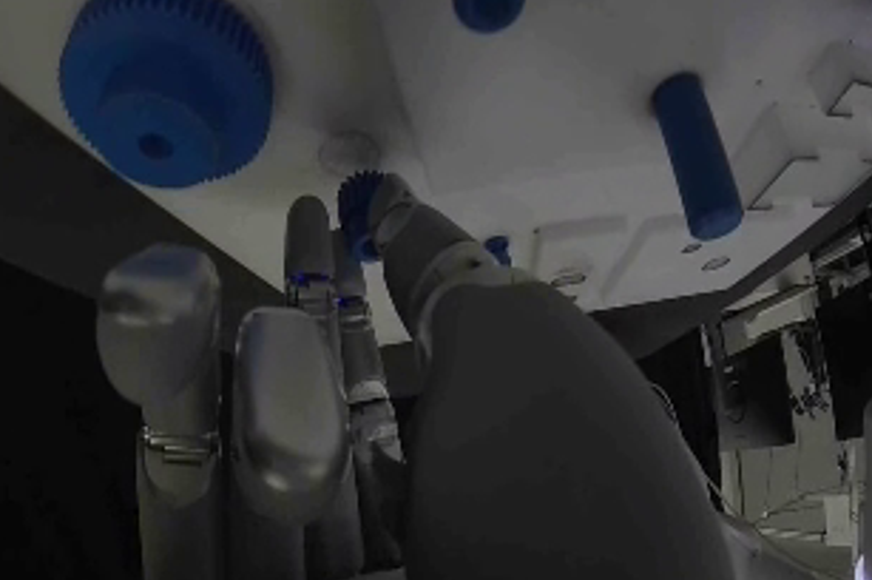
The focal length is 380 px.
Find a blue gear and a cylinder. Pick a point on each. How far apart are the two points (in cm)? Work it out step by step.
Blue gear: at (163, 75), depth ≈ 7.0 cm
Cylinder: at (697, 152), depth ≈ 8.4 cm
Offset in the image plane ≈ 13.8 cm
Depth offset = 8.4 - 7.0 = 1.4 cm
Distance = √(offset in the image plane² + depth offset²) = √(13.8² + 1.4²) = 13.9 cm
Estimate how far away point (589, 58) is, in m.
0.085
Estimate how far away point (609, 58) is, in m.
0.084
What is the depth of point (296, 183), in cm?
14.3
